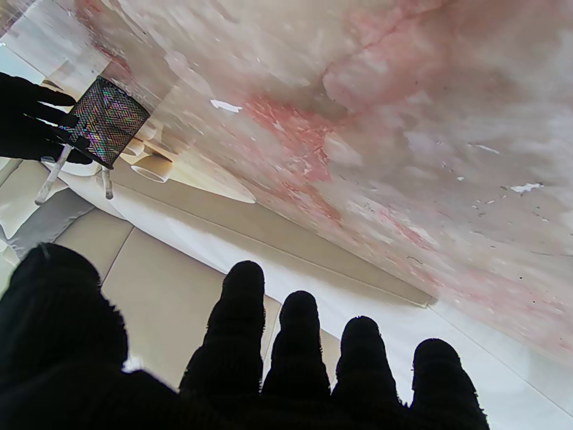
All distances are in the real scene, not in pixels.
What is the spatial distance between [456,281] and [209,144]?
33.3cm

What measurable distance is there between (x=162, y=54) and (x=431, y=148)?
204 mm

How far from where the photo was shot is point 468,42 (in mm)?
101

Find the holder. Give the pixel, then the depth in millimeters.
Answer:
(106, 120), 453 millimeters

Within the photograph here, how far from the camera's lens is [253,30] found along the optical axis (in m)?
0.156

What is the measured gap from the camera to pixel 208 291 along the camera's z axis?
0.600m

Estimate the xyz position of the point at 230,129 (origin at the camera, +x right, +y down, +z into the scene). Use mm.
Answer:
(-54, -83, 316)

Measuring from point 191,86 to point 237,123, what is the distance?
4.7cm

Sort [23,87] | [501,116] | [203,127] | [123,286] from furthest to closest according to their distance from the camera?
[123,286] > [23,87] > [203,127] > [501,116]

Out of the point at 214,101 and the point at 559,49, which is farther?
the point at 214,101

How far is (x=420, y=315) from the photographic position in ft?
1.648

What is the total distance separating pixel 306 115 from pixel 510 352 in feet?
1.512

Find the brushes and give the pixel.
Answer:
[51, 175]

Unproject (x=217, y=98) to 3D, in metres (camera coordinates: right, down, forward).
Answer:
(-0.055, -0.093, 0.262)

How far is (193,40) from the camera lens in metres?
0.197

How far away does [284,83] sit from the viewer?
18.4 centimetres

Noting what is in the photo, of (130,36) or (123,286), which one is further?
(123,286)

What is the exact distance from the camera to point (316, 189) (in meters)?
0.335

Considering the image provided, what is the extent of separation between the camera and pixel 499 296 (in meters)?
0.314
